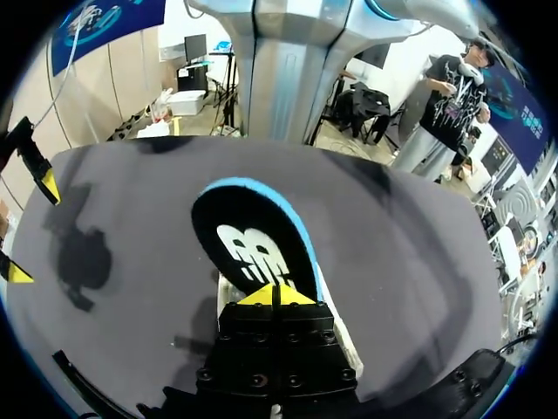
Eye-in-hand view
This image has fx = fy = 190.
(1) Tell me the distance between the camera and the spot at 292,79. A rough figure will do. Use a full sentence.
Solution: The range from the camera to the spot at 292,79 is 0.45m.
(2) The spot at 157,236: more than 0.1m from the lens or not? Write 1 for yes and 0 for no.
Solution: 1
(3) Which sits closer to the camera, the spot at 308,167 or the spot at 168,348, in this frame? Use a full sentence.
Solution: Checking the spot at 308,167 against the spot at 168,348, the one with less depth is the spot at 168,348.
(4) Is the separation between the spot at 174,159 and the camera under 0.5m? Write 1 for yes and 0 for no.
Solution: 1
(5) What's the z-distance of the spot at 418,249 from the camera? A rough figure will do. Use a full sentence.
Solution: From the viewpoint of this photo, the spot at 418,249 is 0.25m away.
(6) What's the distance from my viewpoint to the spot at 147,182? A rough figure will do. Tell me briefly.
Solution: The camera depth at the spot at 147,182 is 0.25m.
